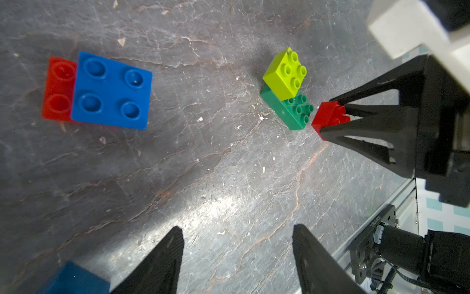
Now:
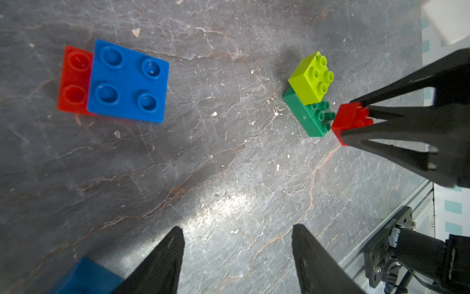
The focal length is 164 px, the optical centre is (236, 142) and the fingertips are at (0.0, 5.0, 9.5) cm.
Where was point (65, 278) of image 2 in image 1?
[50, 283]
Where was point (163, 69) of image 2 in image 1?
[146, 79]
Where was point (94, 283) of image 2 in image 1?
[79, 287]
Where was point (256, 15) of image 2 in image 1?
[240, 25]
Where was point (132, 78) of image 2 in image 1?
[115, 88]
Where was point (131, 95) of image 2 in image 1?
[114, 103]
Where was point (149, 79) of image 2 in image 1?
[132, 89]
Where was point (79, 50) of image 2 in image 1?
[63, 61]
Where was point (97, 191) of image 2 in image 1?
[82, 196]
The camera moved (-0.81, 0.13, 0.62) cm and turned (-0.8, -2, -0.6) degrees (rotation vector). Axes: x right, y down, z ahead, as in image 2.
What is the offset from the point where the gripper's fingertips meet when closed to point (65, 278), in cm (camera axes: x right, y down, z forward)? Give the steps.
In image 1: (50, 283)
Lens distortion: small
Without the rotation = (50, 283) rotated by (0.8, 2, 0.6) degrees = (63, 272)
Parallax in y = 272 − 278 = -6 px, too small to triangulate
Depth by eye ≈ 9.2 cm
Right of the camera ≈ -9.6 cm
Down from the camera ≈ 7.1 cm
From the fingertips = (right, down, depth) − fingertips = (-9.6, 7.1, 9.2) − (0.0, 5.0, 9.5) = (-9.6, 2.1, -0.3) cm
If I closed now, would that point be between the fingertips? no
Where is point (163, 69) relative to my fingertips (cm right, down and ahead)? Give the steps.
In image 1: (146, 79)
Lens distortion: small
Without the rotation = (146, 79) rotated by (0.8, 2, 0.6) degrees = (154, 77)
Parallax in x = 154 − 163 = -9 px, too small to triangulate
Depth by eye ≈ 8.8 cm
Right of the camera ≈ -3.9 cm
Down from the camera ≈ -3.7 cm
From the fingertips = (right, down, depth) − fingertips = (-3.9, -3.7, 8.8) − (0.0, 5.0, 9.5) = (-3.9, -8.7, -0.7) cm
If I closed now, would that point be between the fingertips? no
